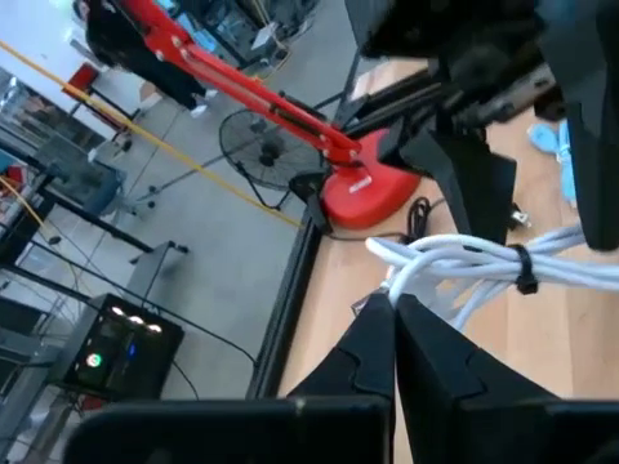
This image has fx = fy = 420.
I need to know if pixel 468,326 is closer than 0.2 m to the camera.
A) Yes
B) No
B
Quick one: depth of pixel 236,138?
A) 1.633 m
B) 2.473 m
B
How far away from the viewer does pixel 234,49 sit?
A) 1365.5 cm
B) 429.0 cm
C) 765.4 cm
B
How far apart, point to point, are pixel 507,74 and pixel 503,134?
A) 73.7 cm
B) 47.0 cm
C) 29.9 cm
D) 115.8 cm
C
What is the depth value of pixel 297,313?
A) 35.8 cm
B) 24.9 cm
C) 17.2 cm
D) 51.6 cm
D
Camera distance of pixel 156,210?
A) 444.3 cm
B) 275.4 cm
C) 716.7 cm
A
